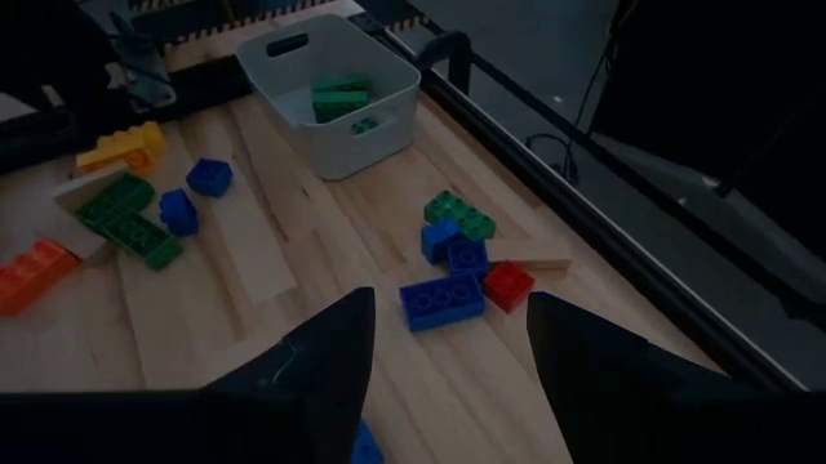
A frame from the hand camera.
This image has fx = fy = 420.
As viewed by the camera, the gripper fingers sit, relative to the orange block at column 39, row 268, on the right.
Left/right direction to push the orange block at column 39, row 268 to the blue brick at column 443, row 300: right.
